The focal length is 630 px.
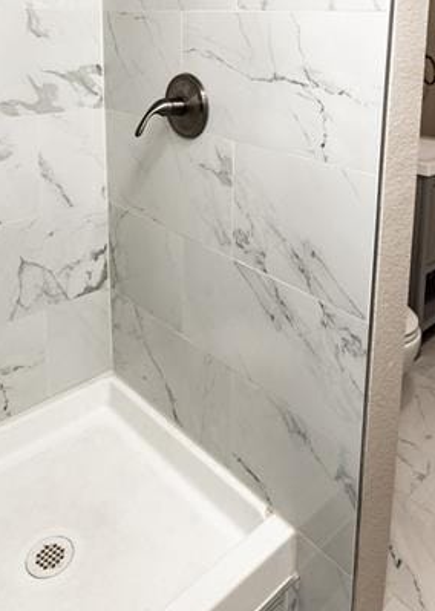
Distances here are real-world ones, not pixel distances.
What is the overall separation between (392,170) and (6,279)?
116 centimetres

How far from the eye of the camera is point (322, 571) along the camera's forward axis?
1533mm

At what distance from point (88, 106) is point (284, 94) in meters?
0.76

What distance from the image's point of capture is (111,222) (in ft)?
6.40

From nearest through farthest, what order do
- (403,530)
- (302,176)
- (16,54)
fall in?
(302,176)
(16,54)
(403,530)

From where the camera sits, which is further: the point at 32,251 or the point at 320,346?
the point at 32,251

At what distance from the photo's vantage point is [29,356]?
1947 mm

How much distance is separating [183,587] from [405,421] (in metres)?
1.13

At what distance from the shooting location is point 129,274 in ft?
6.35

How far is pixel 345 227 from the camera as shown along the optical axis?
121 centimetres

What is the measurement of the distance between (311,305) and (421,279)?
141 centimetres

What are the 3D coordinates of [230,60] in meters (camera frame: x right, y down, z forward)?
(0.03, -0.55, 1.34)

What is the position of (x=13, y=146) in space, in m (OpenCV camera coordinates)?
(-0.55, -0.43, 1.70)

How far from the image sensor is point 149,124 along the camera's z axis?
5.45ft

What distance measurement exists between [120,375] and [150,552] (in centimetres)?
61

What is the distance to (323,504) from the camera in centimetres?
147

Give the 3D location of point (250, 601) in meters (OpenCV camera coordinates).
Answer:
(0.08, 0.65, 1.49)

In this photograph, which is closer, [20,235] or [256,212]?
[256,212]

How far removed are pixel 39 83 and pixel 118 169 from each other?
0.32 meters

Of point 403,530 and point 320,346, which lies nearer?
point 320,346

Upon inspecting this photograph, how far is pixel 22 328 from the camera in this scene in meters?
1.90

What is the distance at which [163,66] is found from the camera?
1551mm

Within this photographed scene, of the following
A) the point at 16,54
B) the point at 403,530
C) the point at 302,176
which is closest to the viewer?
the point at 302,176
